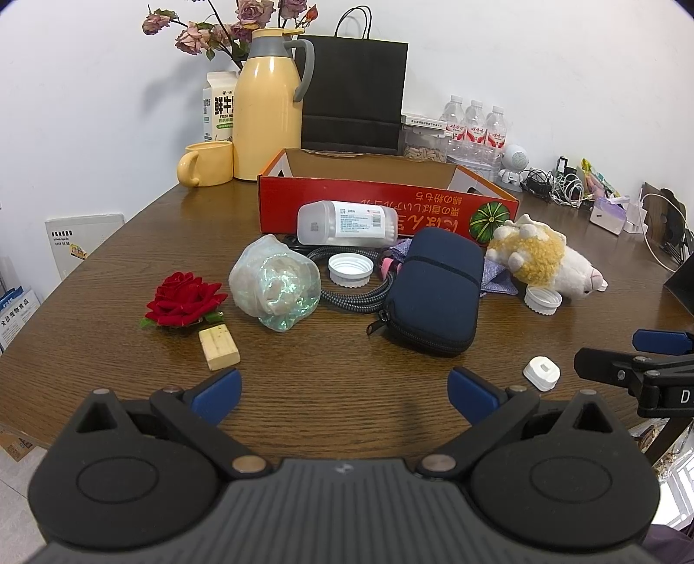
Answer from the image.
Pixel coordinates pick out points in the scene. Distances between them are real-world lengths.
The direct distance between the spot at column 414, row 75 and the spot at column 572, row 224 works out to 54.1 centimetres.
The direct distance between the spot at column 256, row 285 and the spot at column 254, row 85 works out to 47.2 centimetres.
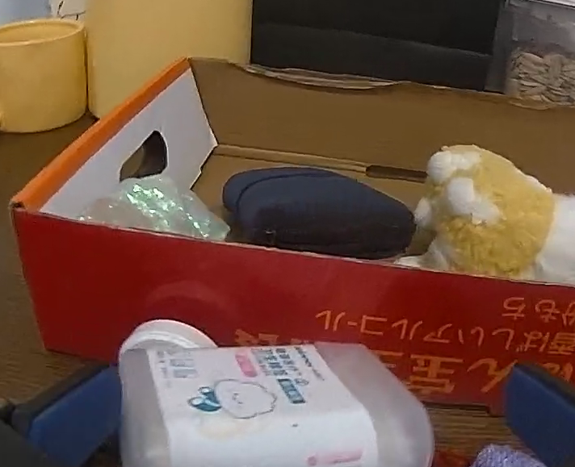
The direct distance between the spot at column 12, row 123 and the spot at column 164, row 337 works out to 32.6 centimetres.
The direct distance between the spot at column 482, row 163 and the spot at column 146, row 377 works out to 19.8 centimetres.
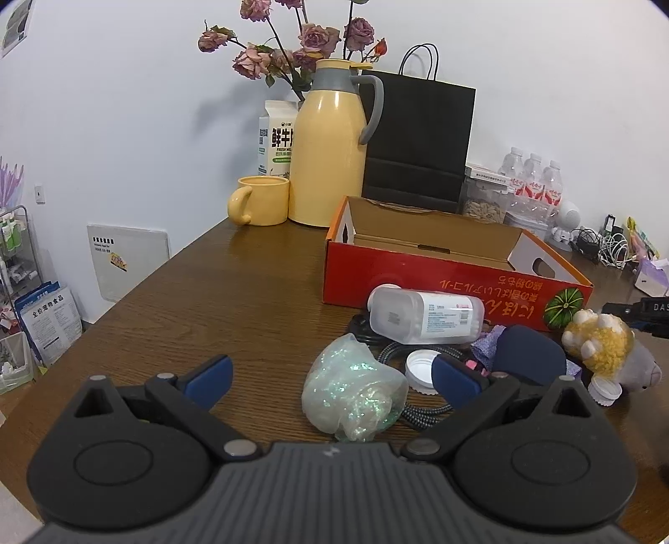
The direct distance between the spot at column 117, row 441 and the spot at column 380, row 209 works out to 48.7 centimetres.
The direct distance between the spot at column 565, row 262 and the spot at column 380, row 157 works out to 43.3 centimetres.
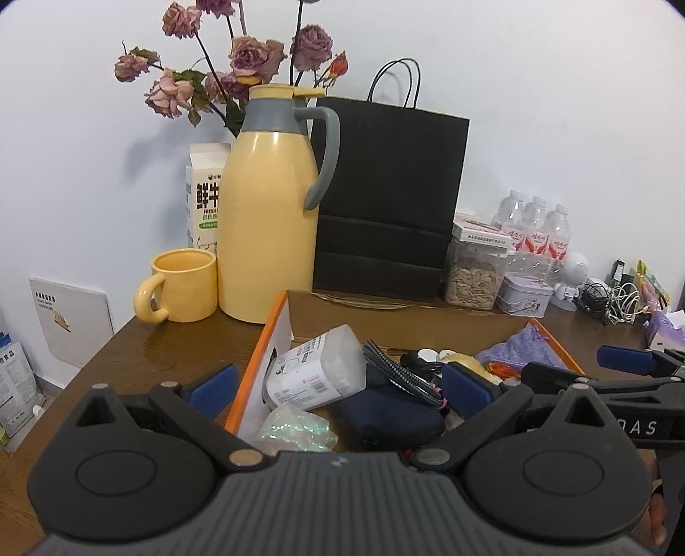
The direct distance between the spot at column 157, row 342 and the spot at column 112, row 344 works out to 6.4 centimetres.
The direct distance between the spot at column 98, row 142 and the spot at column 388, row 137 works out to 68.5 centimetres.
